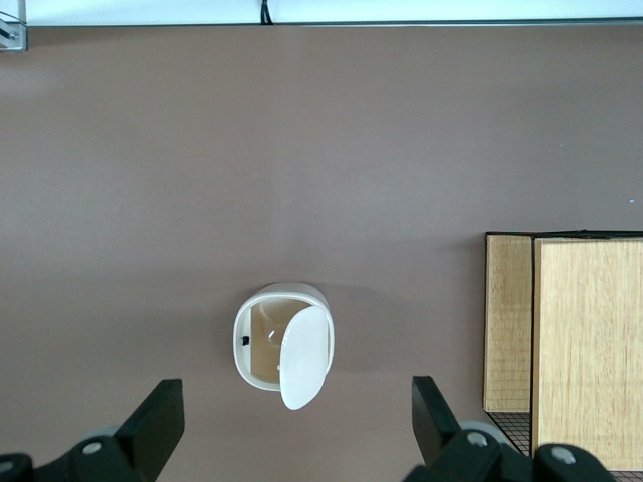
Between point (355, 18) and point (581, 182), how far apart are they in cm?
45.6

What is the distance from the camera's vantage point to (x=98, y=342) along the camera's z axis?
65.1 cm

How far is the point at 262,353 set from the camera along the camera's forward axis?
607mm

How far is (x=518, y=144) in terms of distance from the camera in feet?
2.068

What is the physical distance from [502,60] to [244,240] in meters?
0.515

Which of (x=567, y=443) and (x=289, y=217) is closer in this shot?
(x=567, y=443)

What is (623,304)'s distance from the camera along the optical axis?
0.468 metres

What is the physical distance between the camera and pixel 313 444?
65.4 cm

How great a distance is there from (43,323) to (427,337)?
0.649 metres

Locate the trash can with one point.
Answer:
(259, 339)

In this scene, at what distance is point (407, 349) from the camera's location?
2.118 ft

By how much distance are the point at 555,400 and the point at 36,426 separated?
80.9 centimetres

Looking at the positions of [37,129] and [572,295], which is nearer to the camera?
[572,295]

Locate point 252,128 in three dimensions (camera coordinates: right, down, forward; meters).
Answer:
(-0.120, -0.187, 0.634)

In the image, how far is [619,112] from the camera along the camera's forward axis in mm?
626

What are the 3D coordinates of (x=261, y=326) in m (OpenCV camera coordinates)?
(-0.103, 0.137, 0.622)

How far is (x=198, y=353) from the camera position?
0.649m
